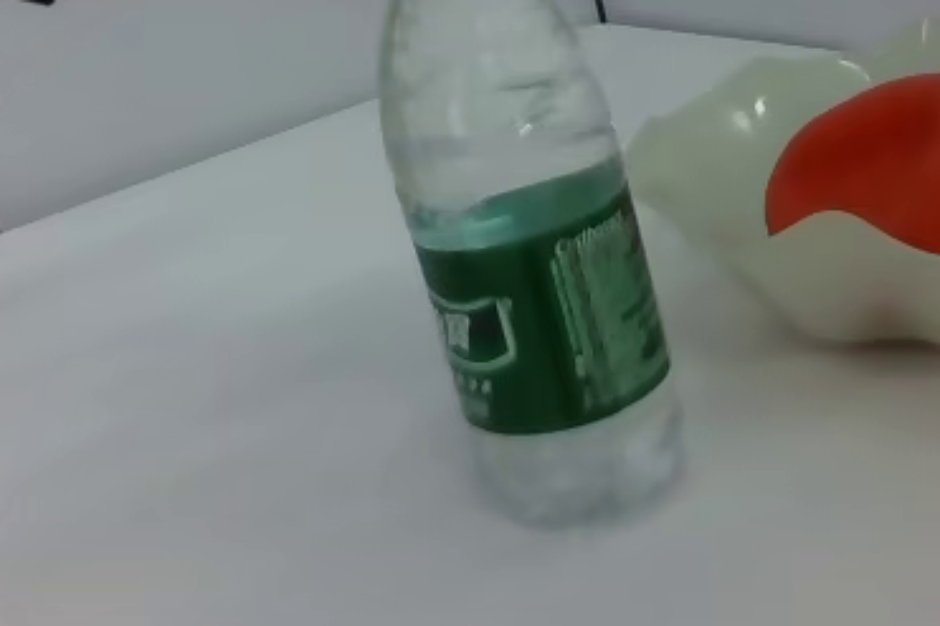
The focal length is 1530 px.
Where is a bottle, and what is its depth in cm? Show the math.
Position in the image: (500, 133)
Edge pixels: (418, 257), (628, 200)
Span in pixels = sqrt((628 - 418)**2 + (257 - 200)**2) = 218 px
Physical span ~ 5.6 cm
Depth = focal length * physical span / span in pixels = 1530 * 5.6 / 218 = 39.3 cm
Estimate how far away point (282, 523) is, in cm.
44.7
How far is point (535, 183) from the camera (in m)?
0.378
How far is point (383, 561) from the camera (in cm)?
41.3
